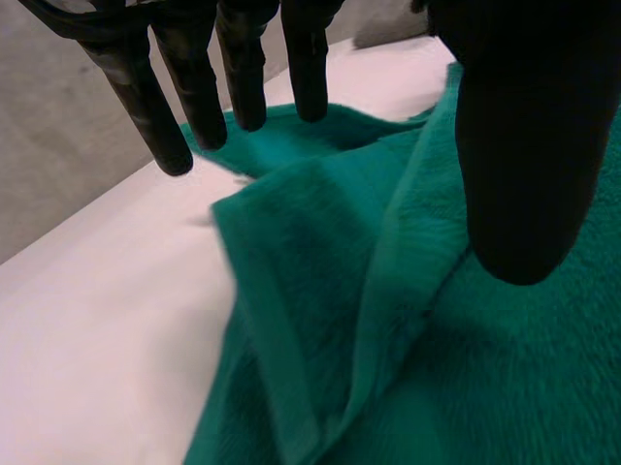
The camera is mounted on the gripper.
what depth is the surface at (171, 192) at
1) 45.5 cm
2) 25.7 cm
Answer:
1
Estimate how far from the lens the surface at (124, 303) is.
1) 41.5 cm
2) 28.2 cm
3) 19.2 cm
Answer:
2
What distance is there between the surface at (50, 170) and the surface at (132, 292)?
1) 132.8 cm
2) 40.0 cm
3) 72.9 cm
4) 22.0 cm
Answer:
2
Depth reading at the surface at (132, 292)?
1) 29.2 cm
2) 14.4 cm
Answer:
1
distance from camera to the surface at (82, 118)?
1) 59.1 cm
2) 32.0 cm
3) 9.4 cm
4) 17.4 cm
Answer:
1
